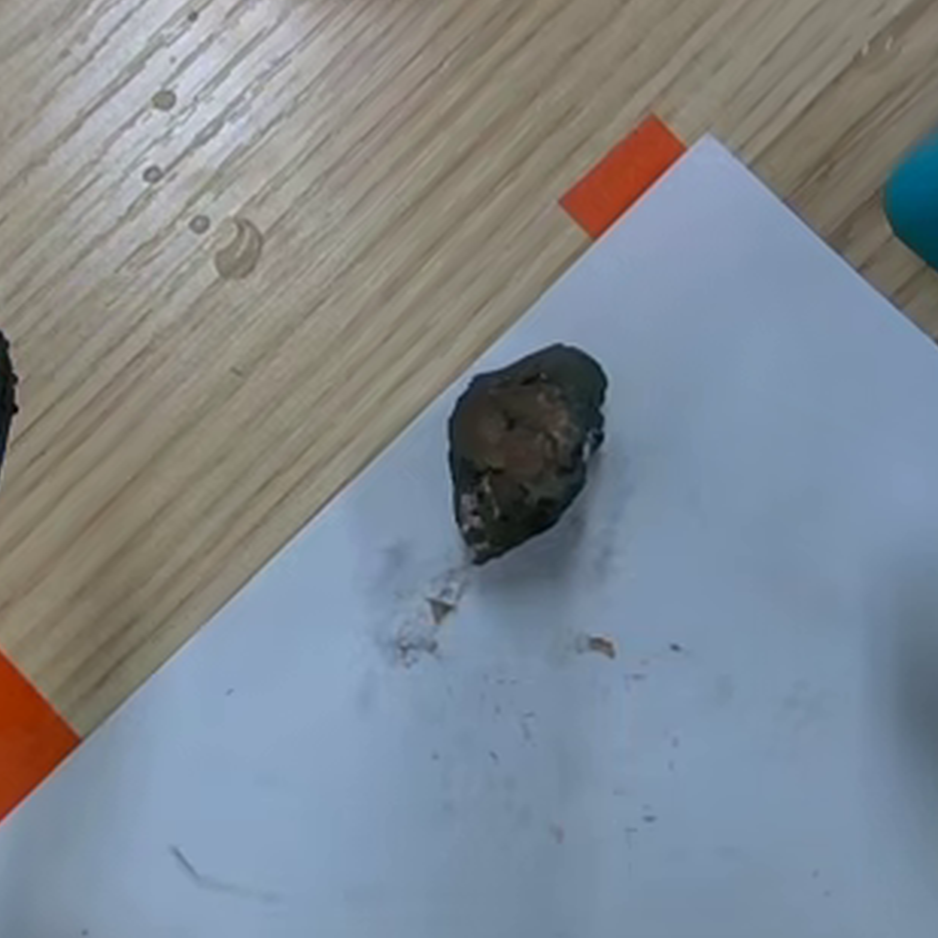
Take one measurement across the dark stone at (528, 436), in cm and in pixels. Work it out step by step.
Physical size ≈ 2.1 cm
Edge pixels: (523, 358), (535, 534)
Size in pixels = √((535 - 523)² + (534 - 358)²) = 176 px
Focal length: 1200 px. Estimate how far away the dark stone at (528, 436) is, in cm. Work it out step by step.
Depth = focal length × physical size / size in pixels = 1200 × 2.1 / 176 = 14.3 cm
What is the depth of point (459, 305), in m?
0.165
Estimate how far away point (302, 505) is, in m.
0.160
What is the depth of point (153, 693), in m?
0.155
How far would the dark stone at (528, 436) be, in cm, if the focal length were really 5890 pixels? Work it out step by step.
Depth = focal length × physical size / size in pixels = 5890 × 2.1 / 176 = 70.3 cm
